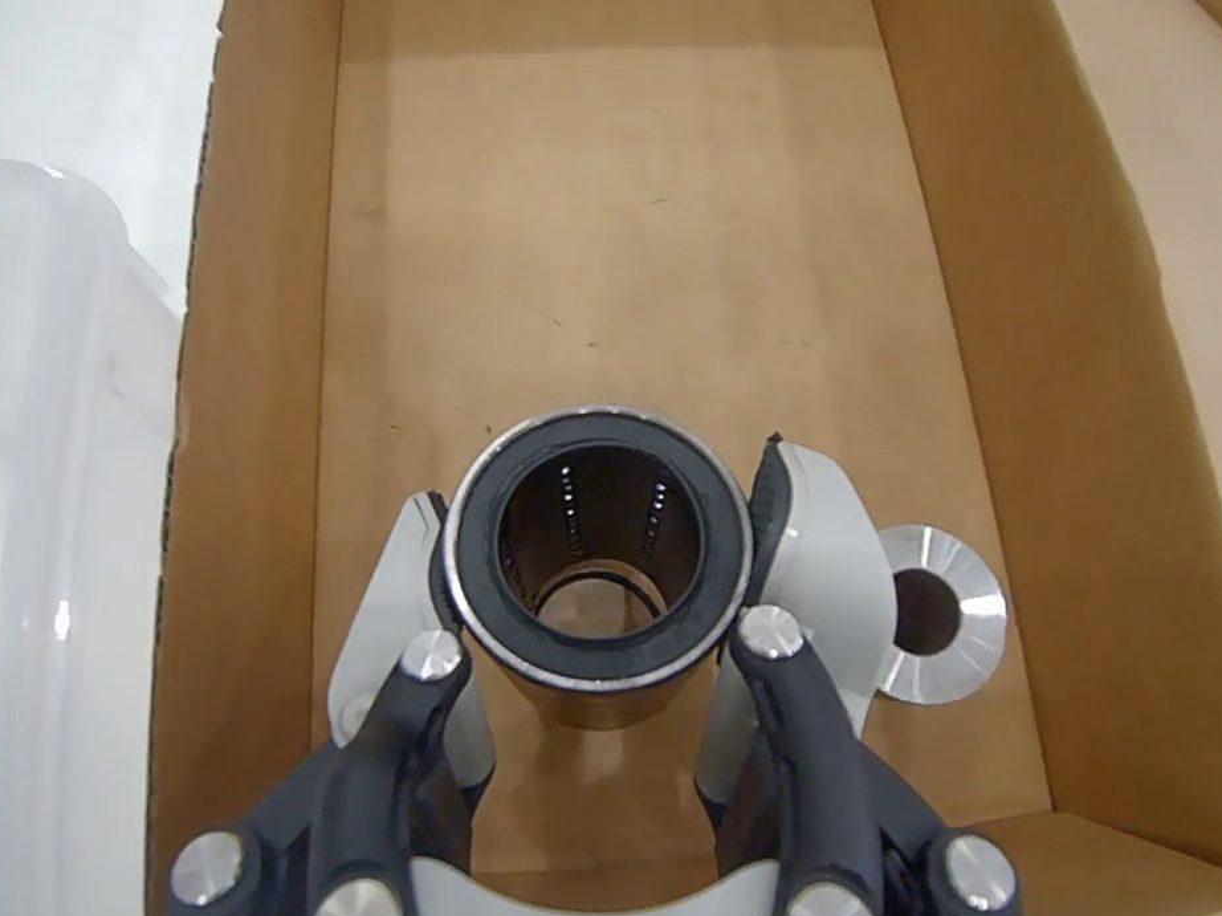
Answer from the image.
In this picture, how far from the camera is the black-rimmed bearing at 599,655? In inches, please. 3.9 in
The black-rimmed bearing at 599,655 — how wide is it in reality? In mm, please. 52 mm
